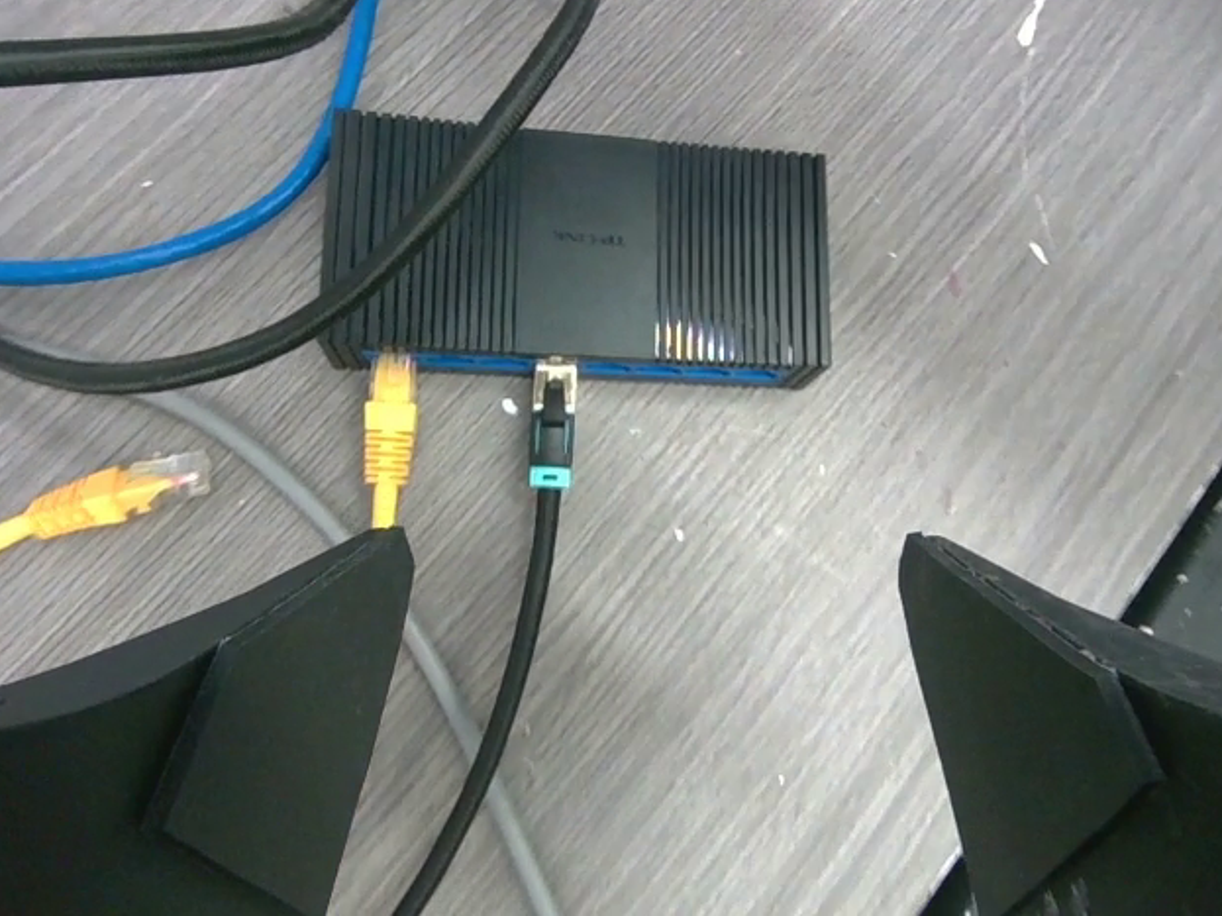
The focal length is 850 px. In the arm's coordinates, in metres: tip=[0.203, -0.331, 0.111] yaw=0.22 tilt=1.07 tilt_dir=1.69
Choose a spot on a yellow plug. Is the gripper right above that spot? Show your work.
Yellow plug: at (389, 410)
Going straight down, the gripper lands at: (595, 575)
Error right in the picture ≈ -0.058 m
Error up in the picture ≈ 0.043 m
Picture right, in the arm's axes = (cos(yaw), sin(yaw)) = (cos(0.22), sin(0.22)) = (0.976, 0.218)
Picture up, in the arm's axes = (-sin(yaw), cos(yaw)) = (-0.218, 0.976)
Move = error right * picture right + error up * picture up = -0.058 * (0.976, 0.218) + 0.043 * (-0.218, 0.976) = (-0.066, 0.029) m
Target = tip + move = (0.203, -0.331) + (-0.066, 0.029) = (0.137, -0.302) m
Distance to move = sqrt((-0.066)^2 + 0.029^2) = 0.072 m
Lined up (within 0.02 m)? 0.072 >= 0.02, so no
